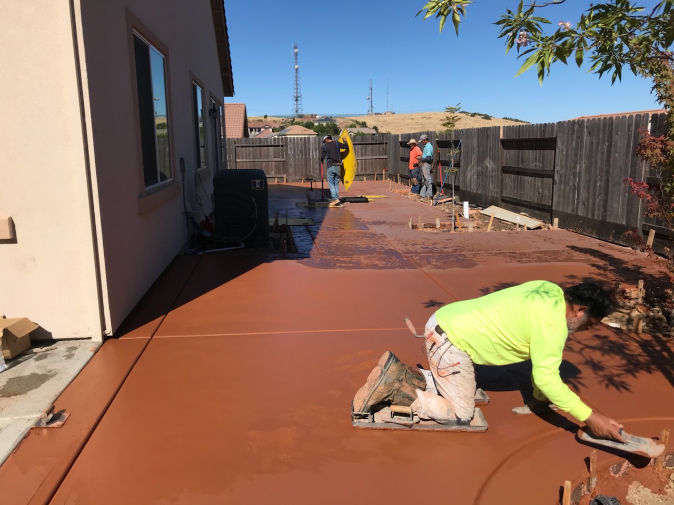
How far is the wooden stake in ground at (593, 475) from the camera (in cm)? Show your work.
Edges: (593, 450), (592, 494)
Physical size ≈ 22.9 cm
Size in the image = √((593 - 592)² + (494 - 450)²) = 44 px
Focal length ≈ 540 px
Distance = focal length × physical size / size in the image = 540 × 22.9 / 44 = 281.0 cm
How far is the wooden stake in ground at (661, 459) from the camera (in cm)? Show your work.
Edges: (666, 428), (657, 473)
Physical size ≈ 25.2 cm
Size in the image = √((666 - 657)² + (473 - 428)²) = 46 px
Distance = focal length × physical size / size in the image = 540 × 25.2 / 46 = 295.8 cm
